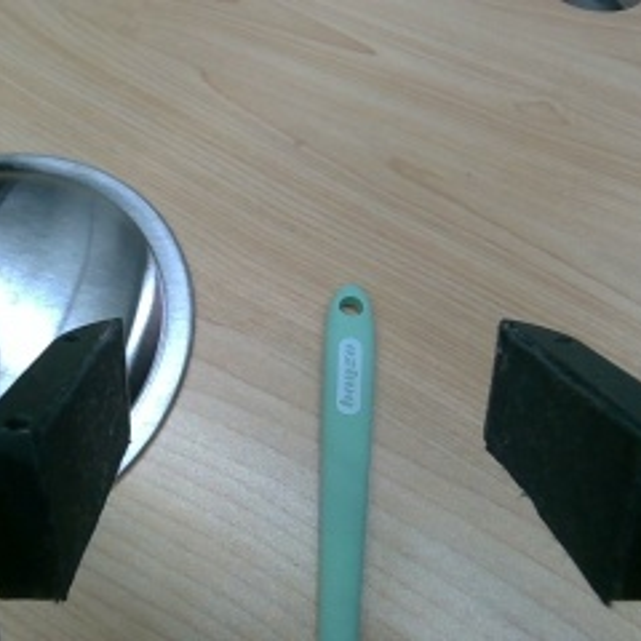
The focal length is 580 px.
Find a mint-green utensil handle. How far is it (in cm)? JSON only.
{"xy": [345, 452], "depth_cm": 16.2}
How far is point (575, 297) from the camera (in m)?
0.190
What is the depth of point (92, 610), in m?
0.149
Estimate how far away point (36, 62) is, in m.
0.253
